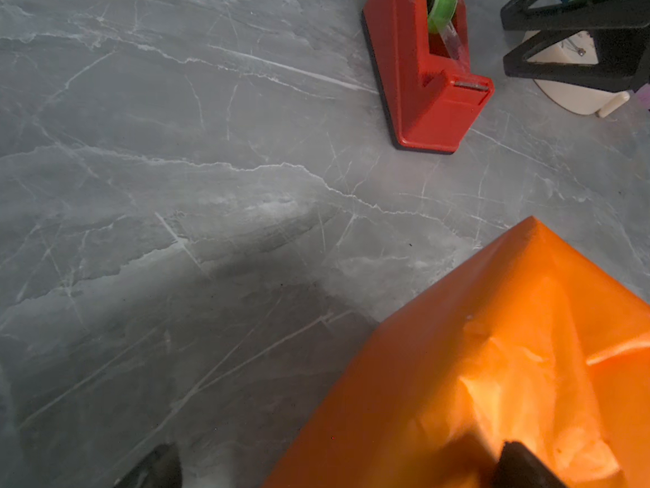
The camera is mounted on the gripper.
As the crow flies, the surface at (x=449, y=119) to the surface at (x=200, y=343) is 232 millimetres.
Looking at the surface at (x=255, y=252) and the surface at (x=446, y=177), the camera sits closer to the surface at (x=255, y=252).
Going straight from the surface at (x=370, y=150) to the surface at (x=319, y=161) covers 48 millimetres.
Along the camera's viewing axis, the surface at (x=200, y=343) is 205 millimetres out.
